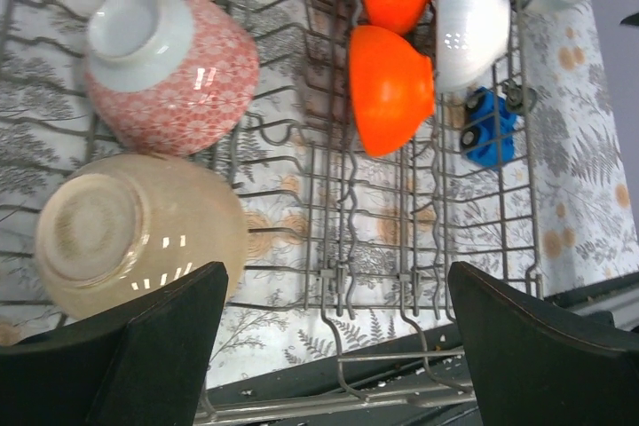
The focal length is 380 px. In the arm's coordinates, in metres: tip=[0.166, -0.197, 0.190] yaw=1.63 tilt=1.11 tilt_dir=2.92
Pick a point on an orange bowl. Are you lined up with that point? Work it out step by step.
Orange bowl: at (389, 68)
Spot straight below the gripper: (230, 272)
Error right in the image ≈ 0.089 m
Error up in the image ≈ 0.155 m
Image right, in the arm's axes = (cos(yaw), sin(yaw)) = (cos(1.63), sin(1.63)) = (-0.059, 0.998)
Image up, in the arm's axes = (-sin(yaw), cos(yaw)) = (-0.998, -0.059)
Move = error right × image right + error up × image up = 0.089 × (-0.059, 0.998) + 0.155 × (-0.998, -0.059) = (-0.160, 0.080) m
Target = tip + move = (0.166, -0.197) + (-0.160, 0.080) = (0.006, -0.117) m
Length of the move = √((-0.160)² + 0.080²) = 0.179 m
Lined up (within 0.02 m)? 0.179 ≥ 0.02, so no
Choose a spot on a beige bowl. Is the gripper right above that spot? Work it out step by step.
Beige bowl: at (140, 219)
Spot straight below the gripper: (230, 272)
Error right in the image ≈ -0.069 m
Error up in the image ≈ 0.023 m
Image right, in the arm's axes = (cos(yaw), sin(yaw)) = (cos(1.63), sin(1.63)) = (-0.059, 0.998)
Image up, in the arm's axes = (-sin(yaw), cos(yaw)) = (-0.998, -0.059)
Move = error right × image right + error up × image up = -0.069 × (-0.059, 0.998) + 0.023 × (-0.998, -0.059) = (-0.019, -0.070) m
Target = tip + move = (0.166, -0.197) + (-0.019, -0.070) = (0.147, -0.267) m
Length of the move = √((-0.019)² + (-0.070)²) = 0.073 m
Lined up (within 0.02 m)? 0.073 ≥ 0.02, so no
